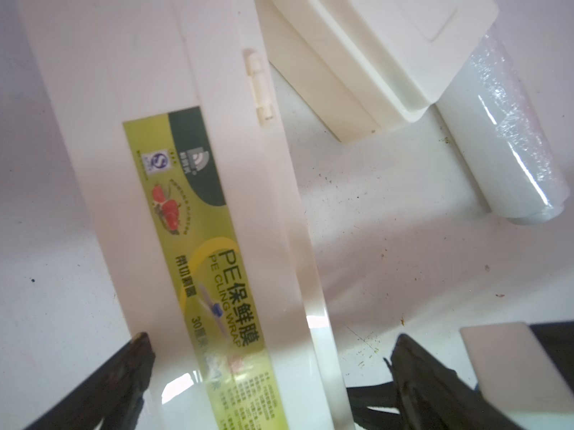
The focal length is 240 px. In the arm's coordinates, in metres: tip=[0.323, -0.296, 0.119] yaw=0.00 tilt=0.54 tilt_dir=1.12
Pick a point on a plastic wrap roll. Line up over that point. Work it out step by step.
Plastic wrap roll: pixel (486, 106)
Where the gripper would land: (264, 338)
Offset right in the image ≈ 0.196 m
Offset up in the image ≈ 0.131 m
Image right, in the arm's axes = (cos(yaw), sin(yaw)) = (cos(0.00), sin(0.00)) = (1.000, 0.000)
Image up, in the arm's axes = (-sin(yaw), cos(yaw)) = (0.000, 1.000)
Move = offset right × image right + offset up × image up = 0.196 × (1.000, 0.000) + 0.131 × (0.000, 1.000) = (0.196, 0.131) m
New position = tip + move = (0.323, -0.296) + (0.196, 0.131) = (0.519, -0.165) m
Length of the move = √(0.196² + 0.131²) = 0.236 m
Lined up before the move (within 0.02 m)? 0.236 ≥ 0.02, so no
